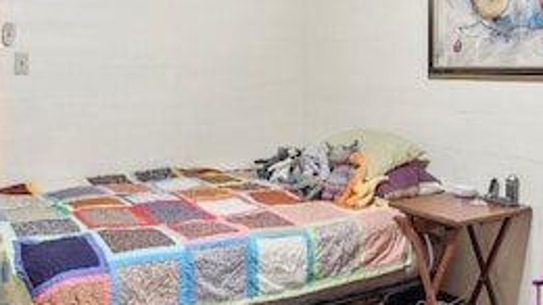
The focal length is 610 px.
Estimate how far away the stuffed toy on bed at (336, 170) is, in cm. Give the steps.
Endpoints: (340, 143), (334, 200)
Real size ≈ 28.5 cm
Apparent size = √((340 − 334)² + (200 − 143)²) = 57 px
Depth = focal length × real size / apparent size = 610 × 28.5 / 57 = 305.0 cm
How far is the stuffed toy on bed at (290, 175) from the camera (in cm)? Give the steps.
Endpoints: (259, 172), (329, 172)
Real size ≈ 37.9 cm
Apparent size = 329 − 259 = 70 px
Depth = focal length × real size / apparent size = 610 × 37.9 / 70 = 330.3 cm
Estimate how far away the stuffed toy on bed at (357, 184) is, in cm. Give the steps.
Endpoints: (365, 155), (346, 208)
Real size ≈ 26.4 cm
Apparent size = √((365 − 346)² + (208 − 155)²) = 56 px
Depth = focal length × real size / apparent size = 610 × 26.4 / 56 = 287.6 cm
